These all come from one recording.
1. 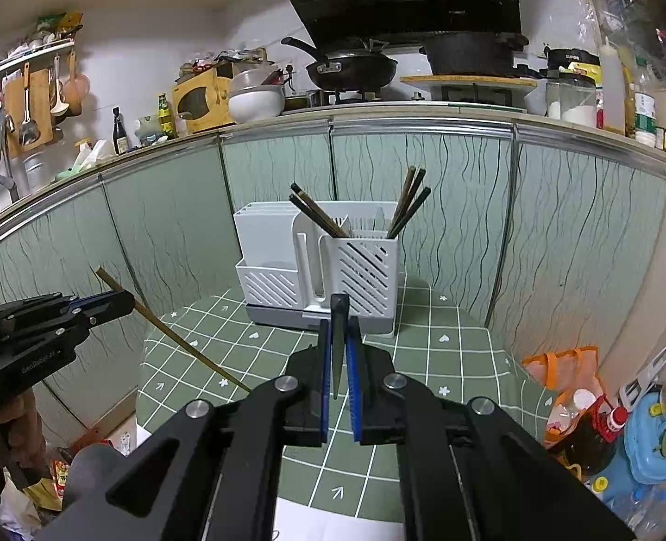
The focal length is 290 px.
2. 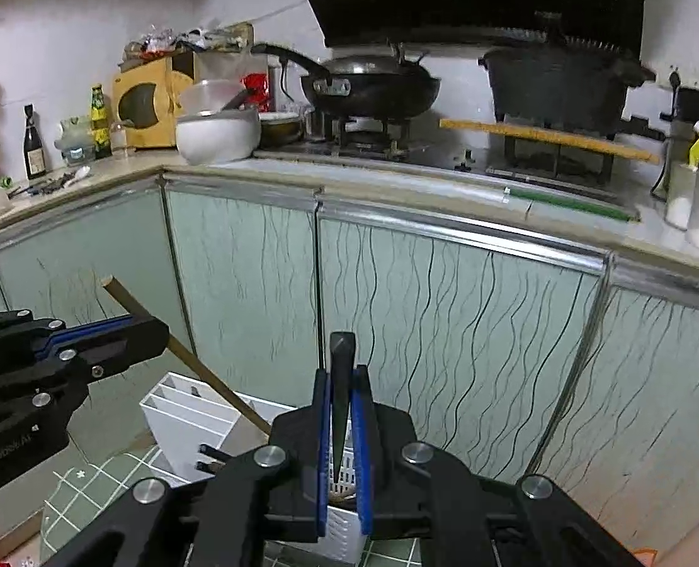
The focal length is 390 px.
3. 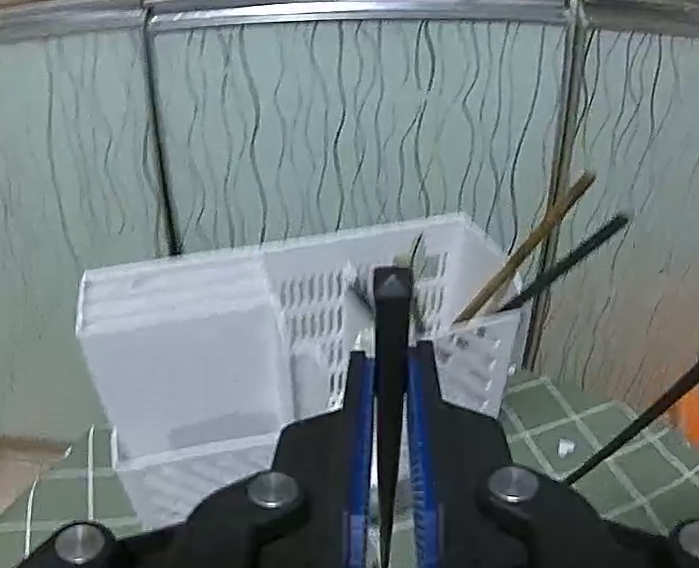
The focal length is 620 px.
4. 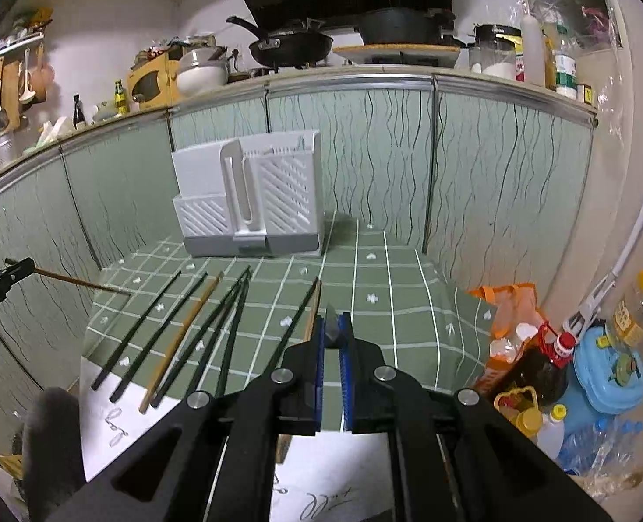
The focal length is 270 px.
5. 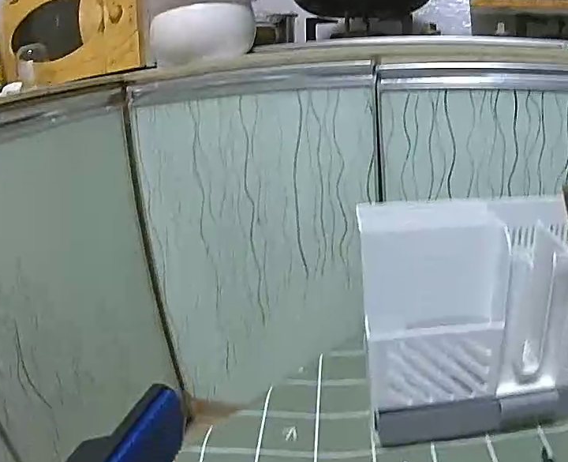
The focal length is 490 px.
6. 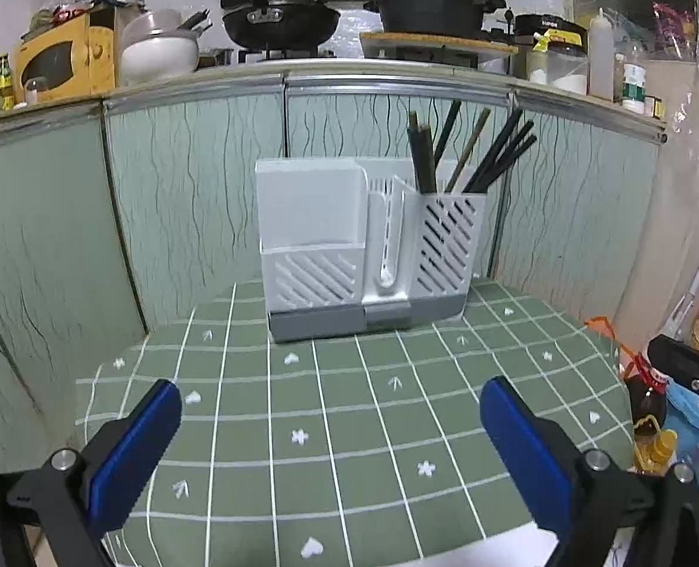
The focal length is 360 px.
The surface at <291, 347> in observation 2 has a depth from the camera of 79 cm.
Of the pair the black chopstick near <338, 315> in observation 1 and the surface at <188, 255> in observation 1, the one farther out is the surface at <188, 255> in observation 1.
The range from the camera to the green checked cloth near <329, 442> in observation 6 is 28 cm.
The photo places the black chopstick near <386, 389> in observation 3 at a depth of 12 cm.
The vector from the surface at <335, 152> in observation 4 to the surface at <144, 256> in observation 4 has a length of 52 cm.
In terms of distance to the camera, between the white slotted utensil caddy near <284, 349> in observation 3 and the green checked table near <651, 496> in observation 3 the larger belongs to the green checked table.
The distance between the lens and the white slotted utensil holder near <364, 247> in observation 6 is 36 cm.
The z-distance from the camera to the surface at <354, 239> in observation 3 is 37 cm.
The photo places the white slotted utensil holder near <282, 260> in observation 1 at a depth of 41 cm.
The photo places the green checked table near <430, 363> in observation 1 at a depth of 36 cm.
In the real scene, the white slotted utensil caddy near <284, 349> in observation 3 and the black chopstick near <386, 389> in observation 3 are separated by 19 cm, point to point.
